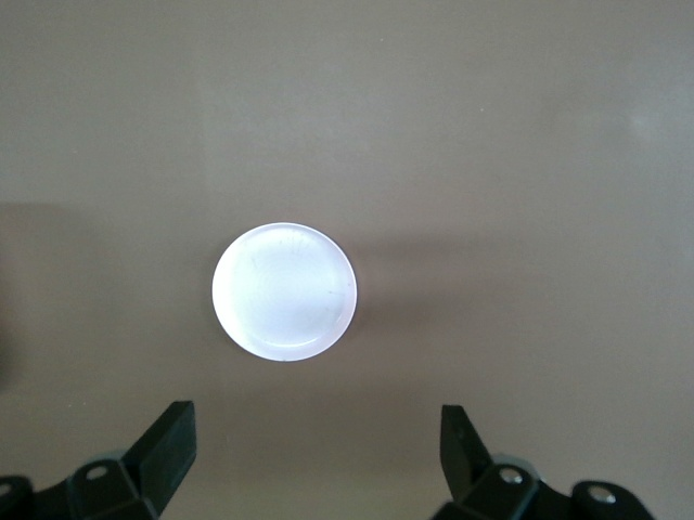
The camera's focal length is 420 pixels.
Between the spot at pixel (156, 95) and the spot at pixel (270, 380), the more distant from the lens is the spot at pixel (270, 380).
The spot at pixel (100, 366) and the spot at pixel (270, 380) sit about 0.23 m from each other.
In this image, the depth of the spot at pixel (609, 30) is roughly 0.51 m.
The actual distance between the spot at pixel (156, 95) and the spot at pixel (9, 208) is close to 0.24 m.
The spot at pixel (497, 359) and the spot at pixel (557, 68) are 0.39 m apart.
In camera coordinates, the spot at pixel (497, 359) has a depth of 0.59 m.
